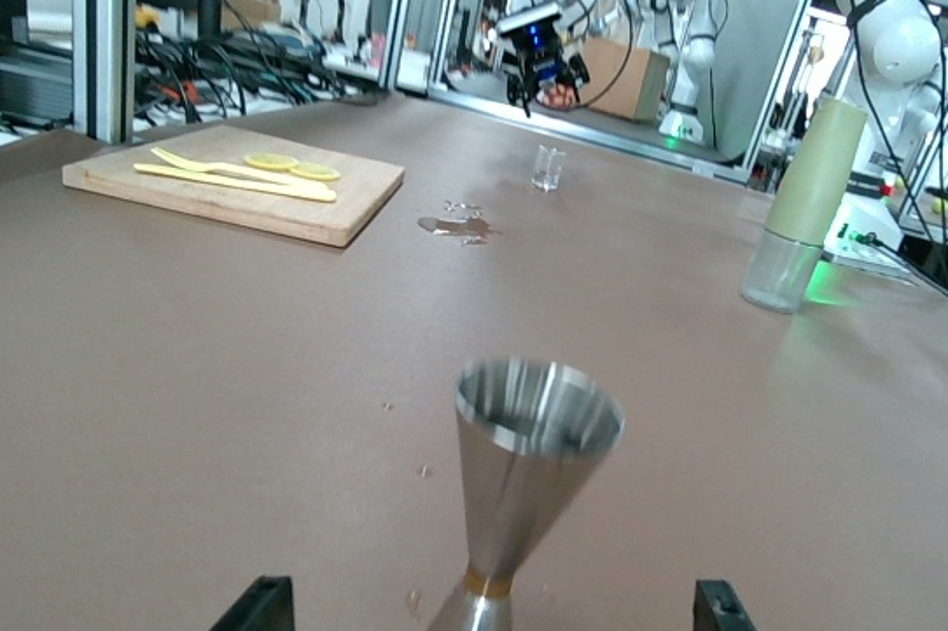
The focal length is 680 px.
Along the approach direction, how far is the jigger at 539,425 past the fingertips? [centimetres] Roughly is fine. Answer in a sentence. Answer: The axial distance from the jaws to the jigger at 539,425 is 3 centimetres.
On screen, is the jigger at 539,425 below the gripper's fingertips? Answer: No.
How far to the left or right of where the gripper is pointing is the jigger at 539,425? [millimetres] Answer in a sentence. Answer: The lateral shift required before the jaws line up with the jigger at 539,425 is 10 millimetres right.
